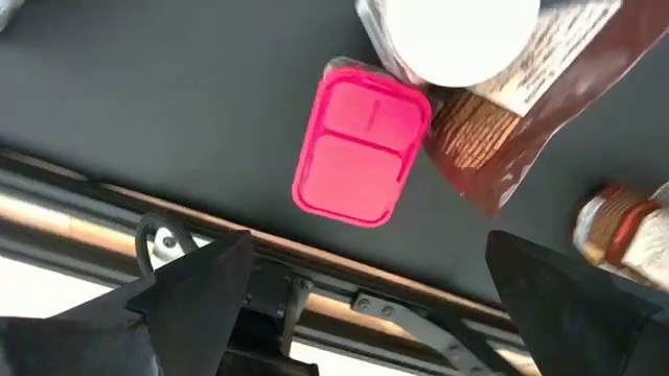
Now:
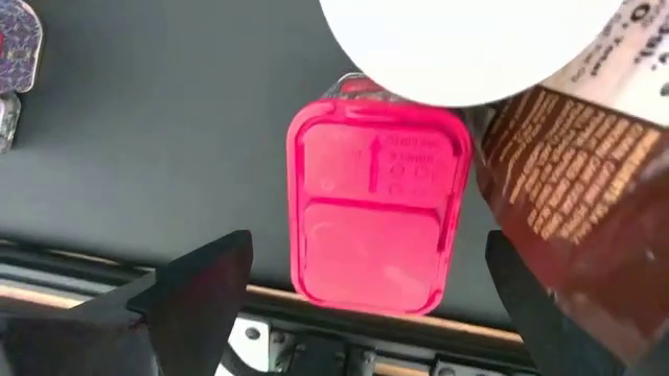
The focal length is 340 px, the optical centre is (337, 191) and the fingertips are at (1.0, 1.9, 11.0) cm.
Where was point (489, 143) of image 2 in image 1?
[437, 122]
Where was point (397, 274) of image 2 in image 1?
[369, 192]
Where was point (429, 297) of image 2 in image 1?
[382, 214]
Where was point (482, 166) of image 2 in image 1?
[429, 137]
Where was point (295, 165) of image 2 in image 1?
[320, 105]
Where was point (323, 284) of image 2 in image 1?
[316, 193]
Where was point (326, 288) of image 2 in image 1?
[318, 196]
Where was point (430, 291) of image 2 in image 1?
[384, 210]
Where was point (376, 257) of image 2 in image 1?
[358, 178]
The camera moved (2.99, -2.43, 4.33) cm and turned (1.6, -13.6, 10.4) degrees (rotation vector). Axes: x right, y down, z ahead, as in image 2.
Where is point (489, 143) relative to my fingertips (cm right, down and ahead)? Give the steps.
Match in image 1: (437, 122)
Lens distortion: small
Without the rotation = (437, 122) rotated by (-1.6, 13.6, -10.4) degrees = (516, 99)
Parallax in y = 99 - 143 = -44 px
Pixels from centre = 99 - 191 = -92 px
Depth = (focal length × move down - pixels from centre × move ahead) / parallax = (340 × (-2.43) - (-92) × 4.33) / (-44) = (-826.2 - (-398.36)) / (-44) = -427.84 / (-44) = 9.7 cm
Right of the camera = (x - centre x) × depth / focal length = (489 - 337) × 9.7 / 340 = 4.3 cm
Down from the camera = (y - centre y) × depth / focal length = (143 - 191) × 9.7 / 340 = -1.4 cm
Offset = (right, down, depth) - fingertips = (4.3, -1.4, 9.7) - (1.0, 1.9, 11.0) = (3.3, -3.3, -1.3) cm
Between the fingers? no
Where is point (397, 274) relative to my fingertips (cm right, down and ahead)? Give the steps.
Match in image 1: (369, 192)
Lens distortion: small
Without the rotation = (369, 192) rotated by (-1.6, 13.6, -10.4) degrees = (454, 188)
Parallax in y = 188 - 274 = -86 px
Pixels from centre = 188 - 191 = -3 px
Depth = (focal length × move down - pixels from centre × move ahead) / parallax = (340 × (-2.43) - (-3) × 4.33) / (-86) = (-826.2 - (-12.99)) / (-86) = -813.21 / (-86) = 9.5 cm
Right of the camera = (x - centre x) × depth / focal length = (397 - 337) × 9.5 / 340 = 1.7 cm
Down from the camera = (y - centre y) × depth / focal length = (274 - 191) × 9.5 / 340 = 2.3 cm
Offset = (right, down, depth) - fingertips = (1.7, 2.3, 9.5) - (1.0, 1.9, 11.0) = (0.7, 0.4, -1.5) cm
Between the fingers? yes
